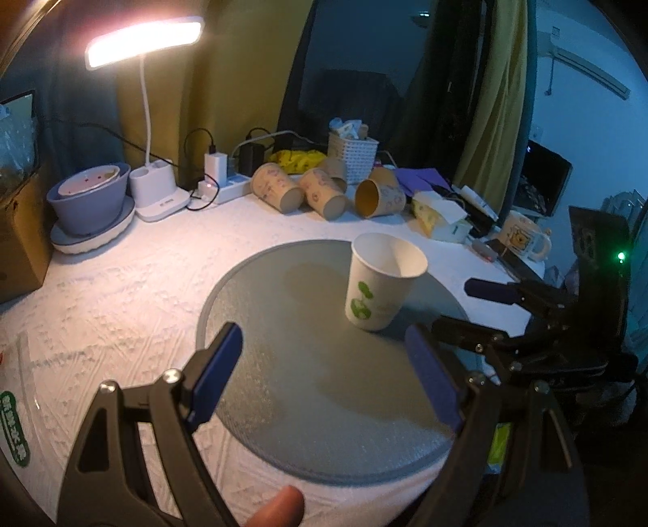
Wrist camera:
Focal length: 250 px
- which nearer the surface at x=317, y=464 or the white paper cup at x=382, y=281: The surface at x=317, y=464.
- the round grey mat at x=299, y=365 depth (from camera): 20.2 centimetres.
- the surface at x=386, y=190 distance from viewpoint: 42.5 centimetres.
- the surface at x=466, y=387 range from camera: 6.6 centimetres.
